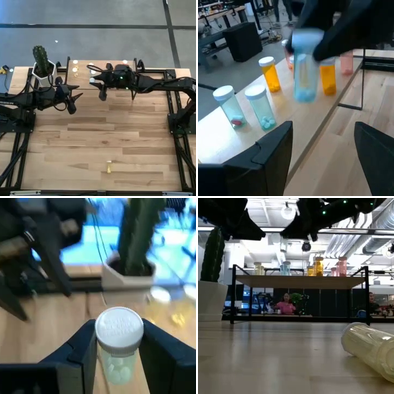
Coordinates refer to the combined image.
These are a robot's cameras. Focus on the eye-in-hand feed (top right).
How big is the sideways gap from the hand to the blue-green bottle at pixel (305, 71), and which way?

Left: 1.4 cm

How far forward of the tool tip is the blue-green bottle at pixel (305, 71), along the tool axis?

About 3.9 cm

